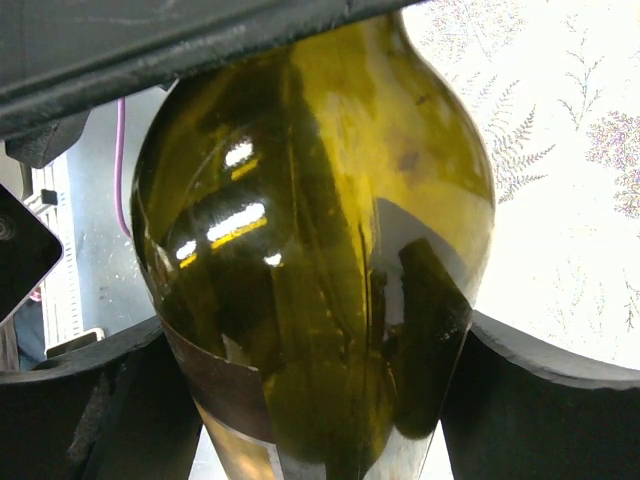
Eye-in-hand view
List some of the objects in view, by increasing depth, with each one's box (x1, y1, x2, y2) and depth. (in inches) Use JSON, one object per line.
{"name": "smartphone", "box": [0, 185, 63, 325], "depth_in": 5.2}
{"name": "smartphone", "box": [45, 328, 105, 359], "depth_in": 25.2}

